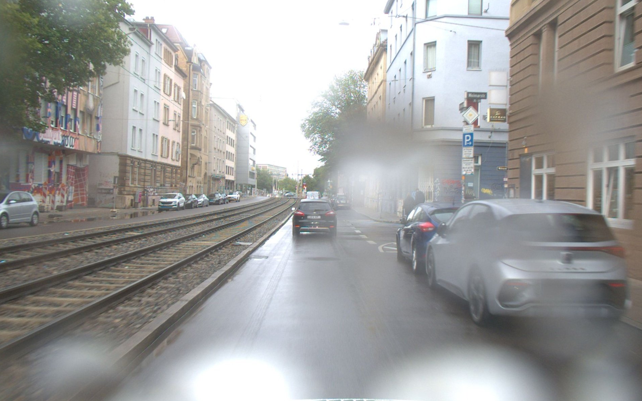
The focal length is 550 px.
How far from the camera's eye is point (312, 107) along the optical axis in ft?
258

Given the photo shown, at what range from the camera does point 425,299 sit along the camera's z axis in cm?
869

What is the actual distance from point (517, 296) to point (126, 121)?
46749mm

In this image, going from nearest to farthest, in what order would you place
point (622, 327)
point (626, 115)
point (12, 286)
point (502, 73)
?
point (622, 327), point (12, 286), point (626, 115), point (502, 73)

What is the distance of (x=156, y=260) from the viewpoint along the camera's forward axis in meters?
13.0

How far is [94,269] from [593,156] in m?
11.0

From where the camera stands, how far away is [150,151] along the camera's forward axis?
5417cm

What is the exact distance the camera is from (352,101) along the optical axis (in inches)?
2971

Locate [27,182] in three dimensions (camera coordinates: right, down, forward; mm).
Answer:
(-19216, -1105, 35859)

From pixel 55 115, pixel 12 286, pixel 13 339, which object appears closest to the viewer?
pixel 13 339

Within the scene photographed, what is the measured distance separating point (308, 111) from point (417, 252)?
2685 inches

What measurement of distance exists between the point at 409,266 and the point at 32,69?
22107mm

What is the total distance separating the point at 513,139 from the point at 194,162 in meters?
60.3

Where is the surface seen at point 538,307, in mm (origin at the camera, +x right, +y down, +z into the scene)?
(2476, 1161, 6177)

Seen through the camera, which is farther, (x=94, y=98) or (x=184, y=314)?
(x=94, y=98)

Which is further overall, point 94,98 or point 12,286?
point 94,98

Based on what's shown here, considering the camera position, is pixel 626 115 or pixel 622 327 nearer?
pixel 622 327

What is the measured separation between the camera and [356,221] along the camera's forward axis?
117 feet

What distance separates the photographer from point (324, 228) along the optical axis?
21.1 metres

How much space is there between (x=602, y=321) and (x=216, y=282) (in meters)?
6.00

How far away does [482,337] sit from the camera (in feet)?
20.6

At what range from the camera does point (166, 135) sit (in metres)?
59.7

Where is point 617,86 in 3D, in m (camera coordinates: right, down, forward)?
(6.11, -2.25, 11.17)
